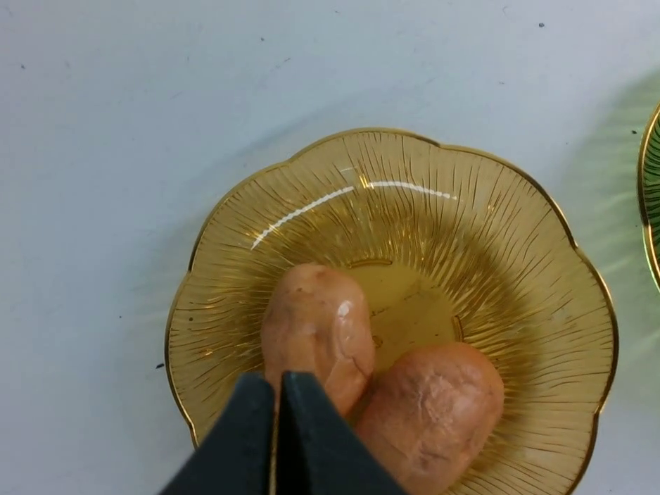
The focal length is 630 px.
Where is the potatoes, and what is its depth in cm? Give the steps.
Position in the image: (316, 335)
Edge pixels: (263, 318), (374, 353)
Apparent span = √((374 − 263)² + (353 − 318)²) = 116 px
Physical span ≈ 6.5 cm
Distance from the camera = focal length × physical span / apparent span = 630 × 6.5 / 116 = 35.3 cm
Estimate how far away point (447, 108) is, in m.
0.42
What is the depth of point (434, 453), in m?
0.32
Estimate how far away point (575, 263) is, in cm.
34.6
